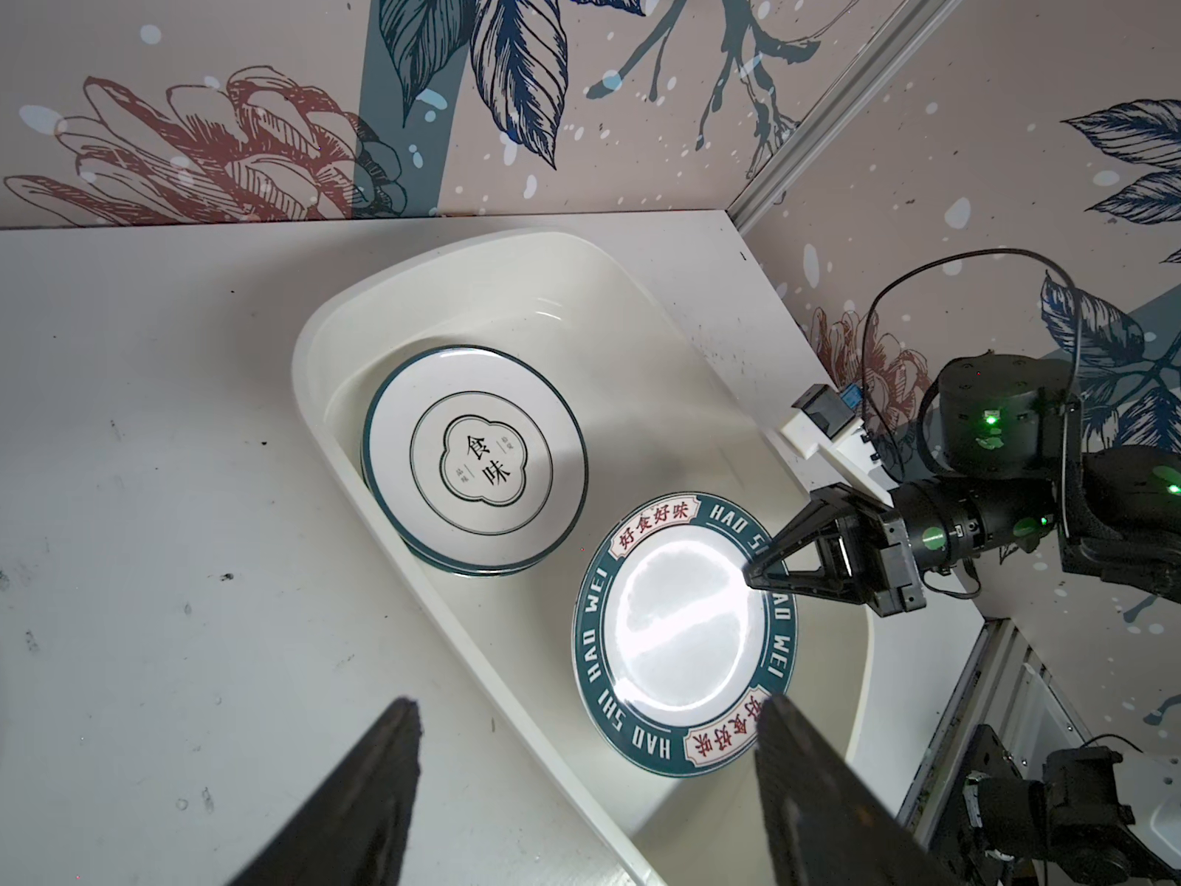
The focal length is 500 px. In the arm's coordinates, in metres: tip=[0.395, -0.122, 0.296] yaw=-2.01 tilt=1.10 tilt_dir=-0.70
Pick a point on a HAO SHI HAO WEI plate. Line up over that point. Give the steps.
HAO SHI HAO WEI plate: at (686, 644)
Going straight down, the gripper lands at: (369, 759)
Offset right in the picture ≈ 0.193 m
Offset up in the picture ≈ 0.066 m
Picture right, in the arm's axes = (cos(yaw), sin(yaw)) = (cos(-2.01), sin(-2.01)) = (-0.425, -0.905)
Picture up, in the arm's axes = (-sin(yaw), cos(yaw)) = (0.905, -0.425)
Move = offset right × picture right + offset up × picture up = 0.193 × (-0.425, -0.905) + 0.066 × (0.905, -0.425) = (-0.022, -0.203) m
New position = tip + move = (0.395, -0.122) + (-0.022, -0.203) = (0.373, -0.325) m
Length of the move = √((-0.022)² + (-0.203)²) = 0.204 m
Lined up before moving (within 0.02 m)? 0.204 ≥ 0.02, so no
